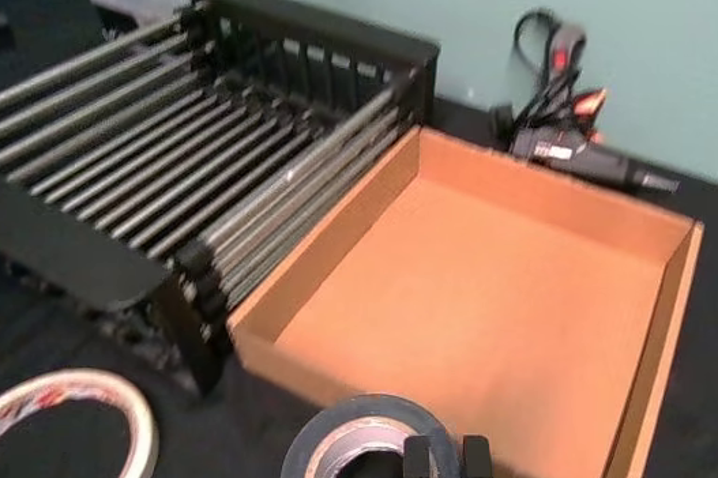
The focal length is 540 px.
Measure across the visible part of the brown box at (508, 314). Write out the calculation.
Physical size ≈ 20.2 cm
Opposite edges: (325, 218), (662, 395)
Apparent size = √((662 − 325)² + (395 − 218)²) = 381 px
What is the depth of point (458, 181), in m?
0.395
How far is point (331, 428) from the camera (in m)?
0.194
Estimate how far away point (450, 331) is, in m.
0.315
